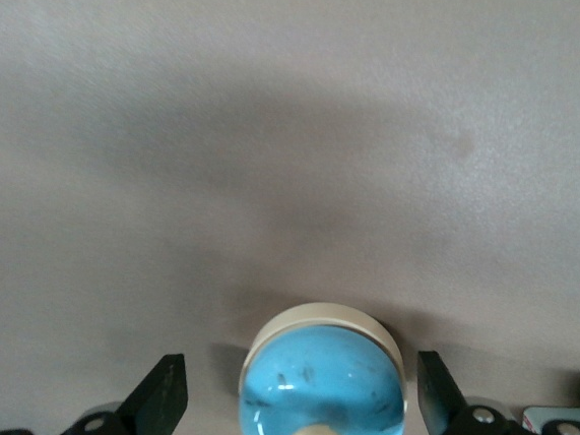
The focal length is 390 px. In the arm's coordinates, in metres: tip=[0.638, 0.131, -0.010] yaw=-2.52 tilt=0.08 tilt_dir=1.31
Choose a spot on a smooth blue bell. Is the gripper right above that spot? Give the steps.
Smooth blue bell: pixel (320, 382)
Going straight down, the gripper lands at: (301, 359)
Gap right in the picture ≈ 0.010 m
Gap up in the picture ≈ 0.015 m (measured parallel to the ground, though from here the point appears below the landing spot)
Picture right, in the arm's axes = (cos(yaw), sin(yaw)) = (cos(-2.52), sin(-2.52)) = (-0.813, -0.582)
Picture up, in the arm's axes = (-sin(yaw), cos(yaw)) = (0.582, -0.813)
Move = gap right × picture right + gap up × picture up = 0.010 × (-0.813, -0.582) + 0.015 × (0.582, -0.813) = (0.001, -0.018) m
Target = tip + move = (0.638, 0.131) + (0.001, -0.018) = (0.639, 0.113) m
Length of the move = √(0.001² + (-0.018)²) = 0.018 m
Lined up (within 0.02 m)? 0.018 < 0.02, so yes
